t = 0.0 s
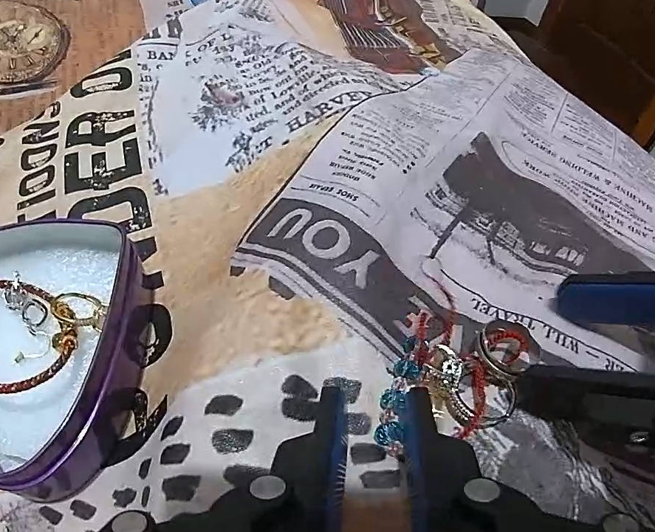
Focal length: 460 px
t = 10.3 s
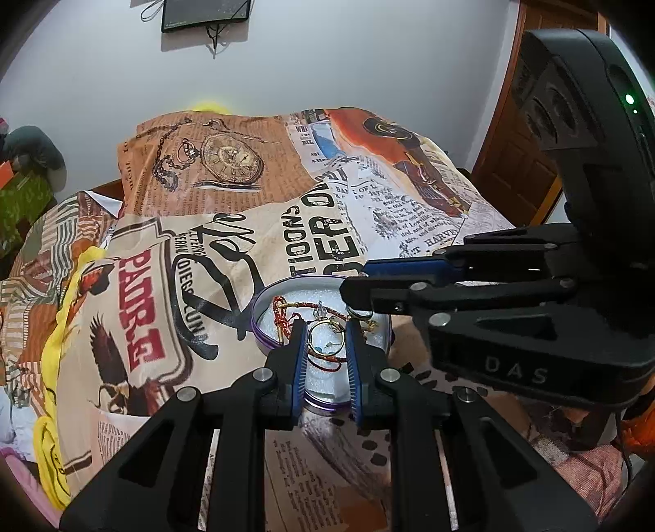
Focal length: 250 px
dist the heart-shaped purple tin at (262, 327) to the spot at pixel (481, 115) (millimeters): 2361
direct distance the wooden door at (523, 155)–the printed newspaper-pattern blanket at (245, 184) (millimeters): 2000
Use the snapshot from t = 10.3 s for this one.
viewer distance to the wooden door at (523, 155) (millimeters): 1347
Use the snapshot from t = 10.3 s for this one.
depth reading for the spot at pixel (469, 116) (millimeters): 1555
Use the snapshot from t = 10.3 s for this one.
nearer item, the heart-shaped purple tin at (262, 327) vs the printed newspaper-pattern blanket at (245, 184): heart-shaped purple tin
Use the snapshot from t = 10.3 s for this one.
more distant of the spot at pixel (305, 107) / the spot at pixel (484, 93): spot at pixel (484, 93)
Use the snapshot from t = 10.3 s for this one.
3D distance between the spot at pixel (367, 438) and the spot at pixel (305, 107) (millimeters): 1426
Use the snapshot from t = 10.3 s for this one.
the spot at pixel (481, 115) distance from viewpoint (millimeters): 1579
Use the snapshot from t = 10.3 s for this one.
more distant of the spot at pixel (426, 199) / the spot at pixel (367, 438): spot at pixel (426, 199)
